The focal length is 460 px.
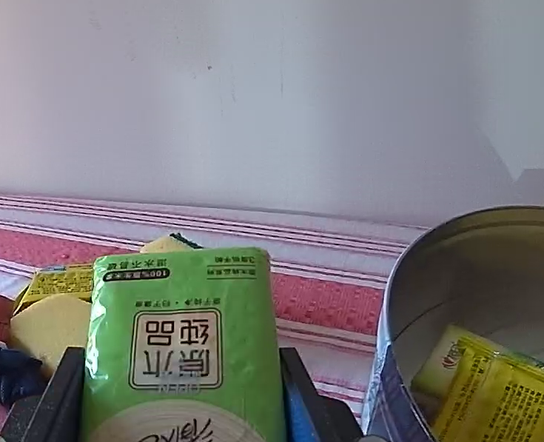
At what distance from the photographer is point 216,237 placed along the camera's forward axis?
0.386 metres

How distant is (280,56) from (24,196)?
362 mm

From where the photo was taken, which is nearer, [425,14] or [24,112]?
[425,14]

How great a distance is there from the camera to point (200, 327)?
0.102m

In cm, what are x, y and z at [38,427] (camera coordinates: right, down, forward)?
(-4.3, 4.0, 7.3)

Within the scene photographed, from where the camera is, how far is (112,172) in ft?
1.528

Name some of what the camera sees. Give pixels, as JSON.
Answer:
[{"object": "yellow packet", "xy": [499, 409]}, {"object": "round tin", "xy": [395, 398]}]

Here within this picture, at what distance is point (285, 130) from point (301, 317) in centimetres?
18.0

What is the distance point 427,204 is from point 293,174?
0.124m

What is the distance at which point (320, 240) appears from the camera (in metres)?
0.374

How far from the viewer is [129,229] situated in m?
0.405

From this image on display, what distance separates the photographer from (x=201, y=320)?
10.4 centimetres

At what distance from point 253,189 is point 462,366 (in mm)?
284

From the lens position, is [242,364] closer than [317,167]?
Yes

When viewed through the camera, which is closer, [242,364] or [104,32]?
[242,364]

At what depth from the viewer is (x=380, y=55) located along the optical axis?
34.7cm

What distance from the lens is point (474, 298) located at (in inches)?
10.70

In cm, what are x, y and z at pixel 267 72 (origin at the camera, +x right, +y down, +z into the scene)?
(-0.1, -12.6, 37.8)
